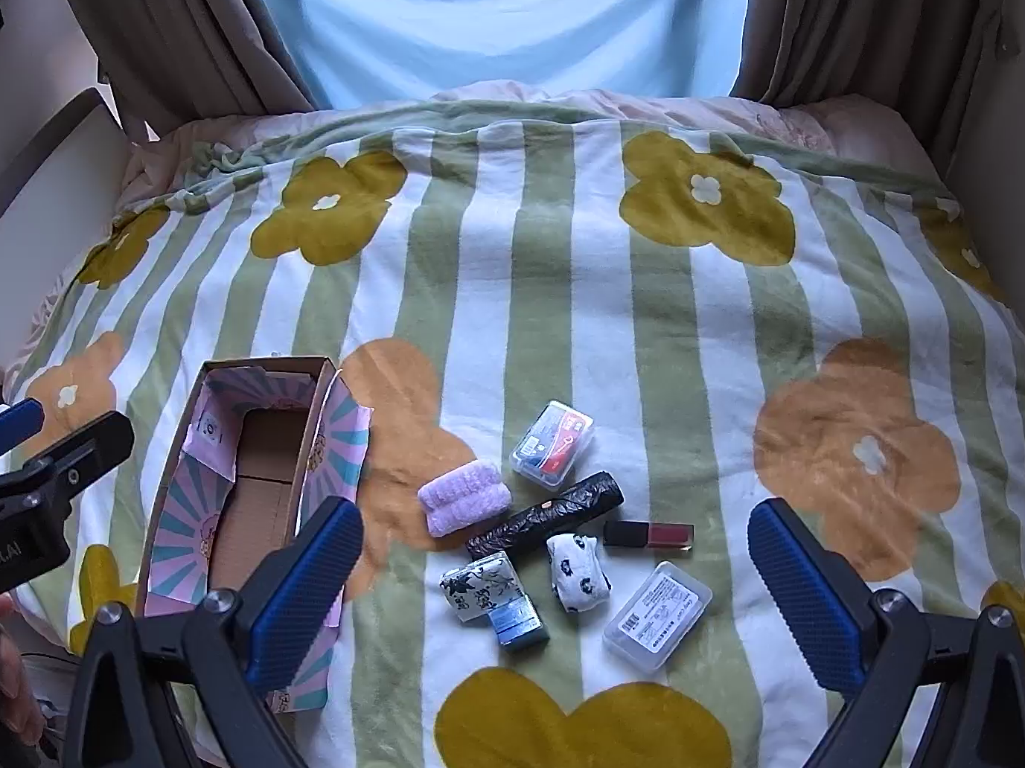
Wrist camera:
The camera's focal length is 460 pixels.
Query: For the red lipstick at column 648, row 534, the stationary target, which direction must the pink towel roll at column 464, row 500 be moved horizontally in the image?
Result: right
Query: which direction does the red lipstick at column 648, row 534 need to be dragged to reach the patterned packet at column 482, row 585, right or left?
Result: left
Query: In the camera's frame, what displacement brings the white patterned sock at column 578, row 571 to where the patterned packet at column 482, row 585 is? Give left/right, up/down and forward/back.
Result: left by 3.1 inches; down by 0.5 inches; back by 0.1 inches
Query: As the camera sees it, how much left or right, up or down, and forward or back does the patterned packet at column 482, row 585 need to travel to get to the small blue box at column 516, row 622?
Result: right by 1.2 inches; down by 1.0 inches; back by 0.7 inches
